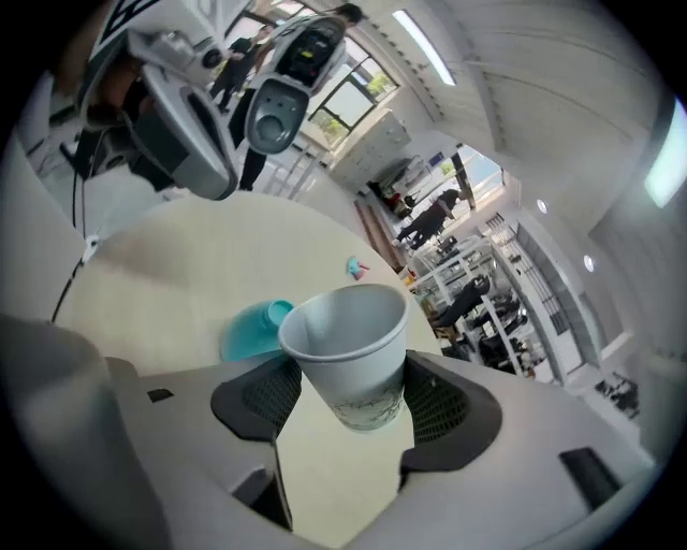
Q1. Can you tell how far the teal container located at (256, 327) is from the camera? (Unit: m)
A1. 0.12 m.

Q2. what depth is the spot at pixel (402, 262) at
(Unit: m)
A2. 2.69 m.

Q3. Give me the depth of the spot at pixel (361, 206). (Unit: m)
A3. 3.37 m.

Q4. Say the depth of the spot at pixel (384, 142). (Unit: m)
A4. 2.81 m.

